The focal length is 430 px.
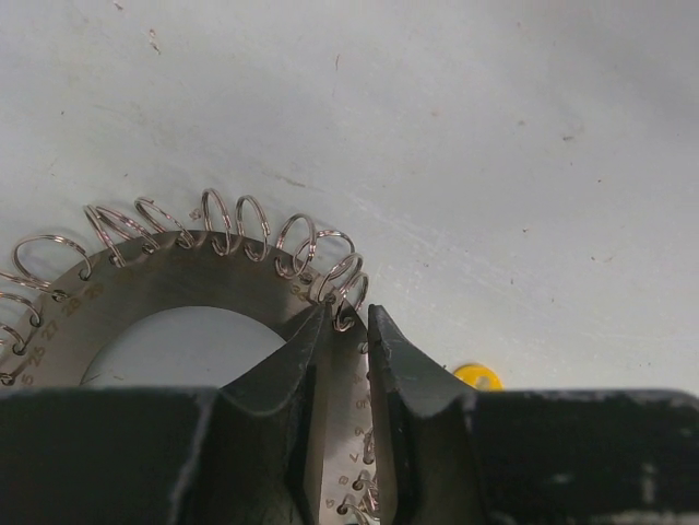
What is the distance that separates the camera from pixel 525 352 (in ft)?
0.57

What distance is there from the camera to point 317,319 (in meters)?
0.13

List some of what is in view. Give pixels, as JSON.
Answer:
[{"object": "keyring", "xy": [187, 279]}]

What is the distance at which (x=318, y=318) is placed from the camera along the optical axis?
0.13 metres

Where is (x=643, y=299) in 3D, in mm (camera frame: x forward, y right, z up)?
(180, 124, -14)

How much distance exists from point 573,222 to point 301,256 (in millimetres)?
110

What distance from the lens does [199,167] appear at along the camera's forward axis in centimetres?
14.8

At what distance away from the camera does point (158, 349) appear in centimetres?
15.3

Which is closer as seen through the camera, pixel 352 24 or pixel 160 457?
pixel 160 457

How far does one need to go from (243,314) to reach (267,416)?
11.7 cm

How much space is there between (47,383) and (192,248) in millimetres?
70

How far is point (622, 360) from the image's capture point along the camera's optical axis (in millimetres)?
182

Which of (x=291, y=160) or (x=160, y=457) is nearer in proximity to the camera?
(x=160, y=457)

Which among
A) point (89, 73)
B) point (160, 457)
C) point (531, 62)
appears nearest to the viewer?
point (160, 457)

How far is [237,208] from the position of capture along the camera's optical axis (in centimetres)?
15.1

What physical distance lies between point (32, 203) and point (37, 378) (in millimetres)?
60

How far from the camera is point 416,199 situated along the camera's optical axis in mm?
161

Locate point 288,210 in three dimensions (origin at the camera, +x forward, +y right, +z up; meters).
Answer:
(0.154, -0.023, 0.020)
